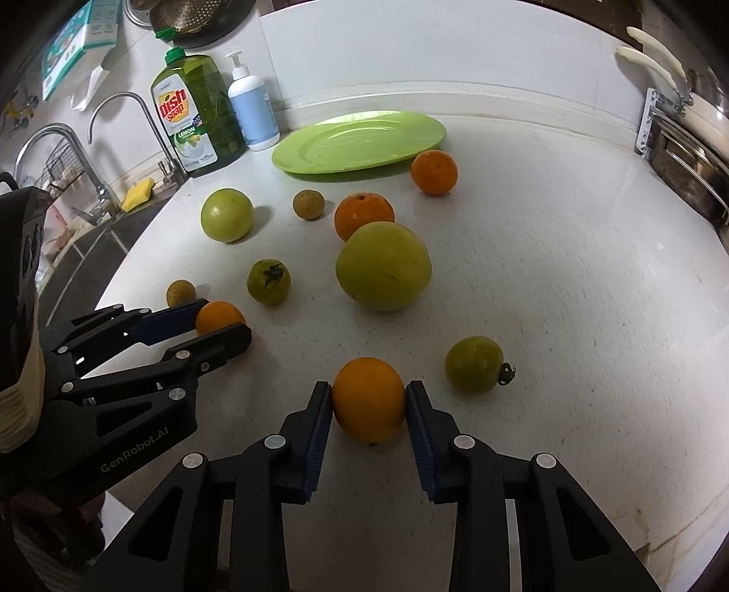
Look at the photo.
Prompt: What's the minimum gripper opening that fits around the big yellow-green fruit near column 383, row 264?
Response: Probably around 5 cm.

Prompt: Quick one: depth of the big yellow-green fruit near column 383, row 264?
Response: Close to 13 cm.

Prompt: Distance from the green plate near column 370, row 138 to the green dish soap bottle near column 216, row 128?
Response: Roughly 25 cm in a straight line.

